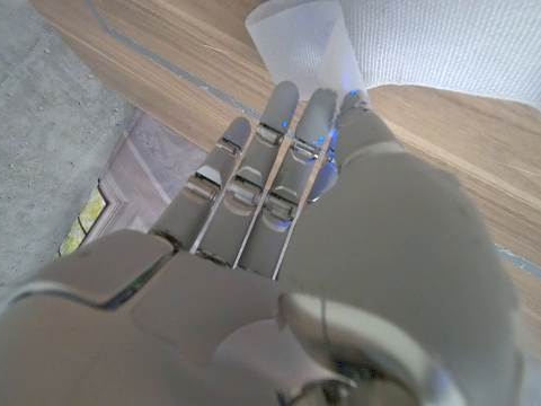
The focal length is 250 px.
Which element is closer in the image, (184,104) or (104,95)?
(184,104)

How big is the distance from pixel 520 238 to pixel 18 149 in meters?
0.764

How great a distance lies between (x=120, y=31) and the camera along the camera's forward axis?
0.990 ft

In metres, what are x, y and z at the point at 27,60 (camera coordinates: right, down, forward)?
(-0.430, -0.232, 0.441)

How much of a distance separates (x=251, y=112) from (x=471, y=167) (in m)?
0.203

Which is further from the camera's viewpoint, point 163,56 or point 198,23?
point 163,56

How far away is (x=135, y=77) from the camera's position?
1.340ft

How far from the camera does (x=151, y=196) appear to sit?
528 mm

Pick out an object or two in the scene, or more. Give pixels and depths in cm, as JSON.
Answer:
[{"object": "white bandage", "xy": [463, 56], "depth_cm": 11.9}]

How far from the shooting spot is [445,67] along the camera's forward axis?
0.416ft

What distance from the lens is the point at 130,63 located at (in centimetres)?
37.1

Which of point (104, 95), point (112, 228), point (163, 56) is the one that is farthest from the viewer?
point (104, 95)

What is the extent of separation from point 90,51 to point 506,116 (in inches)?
21.86

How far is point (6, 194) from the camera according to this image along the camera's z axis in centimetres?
50.8

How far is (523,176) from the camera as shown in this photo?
15.4cm

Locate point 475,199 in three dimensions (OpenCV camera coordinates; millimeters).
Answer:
(153, -2, 191)

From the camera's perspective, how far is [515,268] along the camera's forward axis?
23.9cm

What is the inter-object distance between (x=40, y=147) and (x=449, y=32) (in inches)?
27.56
